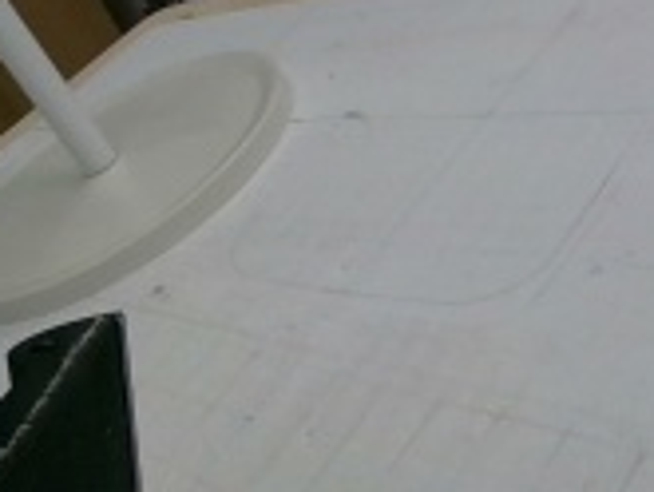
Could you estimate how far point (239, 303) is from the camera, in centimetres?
It's 31.4 centimetres away.
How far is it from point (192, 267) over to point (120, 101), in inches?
Straight line: 8.3 inches.
